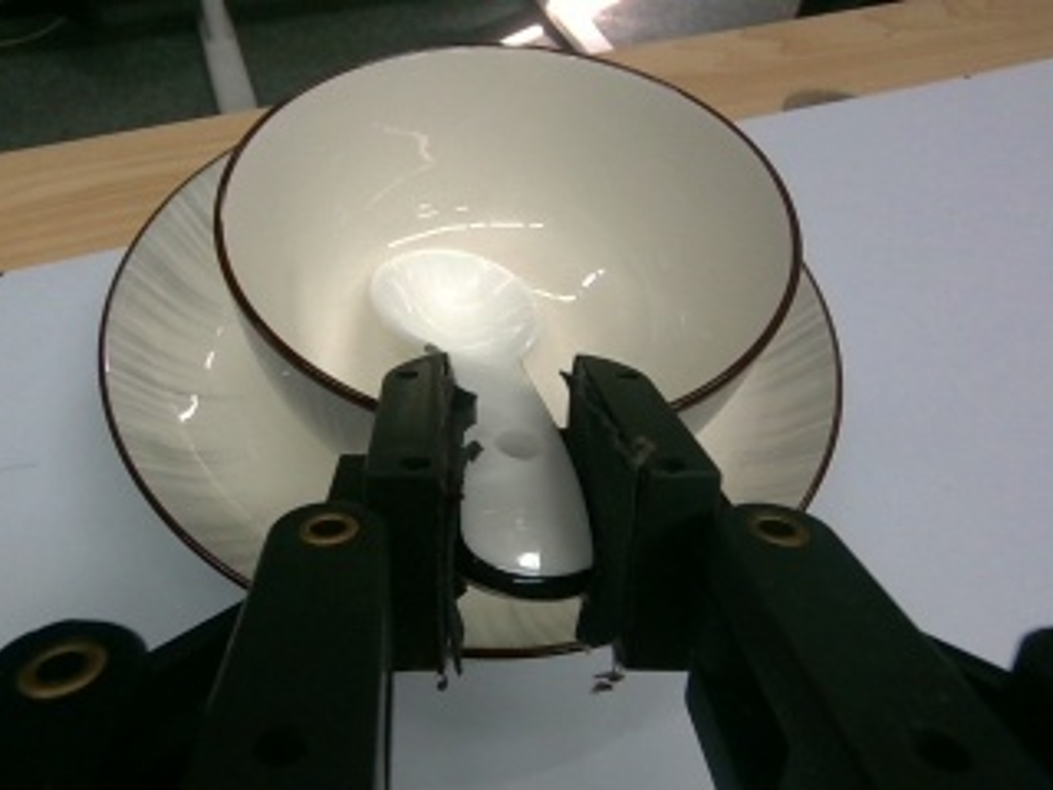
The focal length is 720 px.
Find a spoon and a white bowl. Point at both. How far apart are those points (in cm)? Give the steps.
Spoon: at (488, 320), depth ≈ 16.3 cm
White bowl: at (524, 156), depth ≈ 18.2 cm
Gap in the image plane ≈ 4.5 cm
Depth gap = 18.2 - 16.3 = 1.9 cm
Distance = √(gap in the image plane² + depth gap²) = √(4.5² + 1.9²) = 4.9 cm
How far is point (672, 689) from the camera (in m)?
0.156
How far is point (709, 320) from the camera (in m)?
0.157
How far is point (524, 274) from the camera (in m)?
0.189
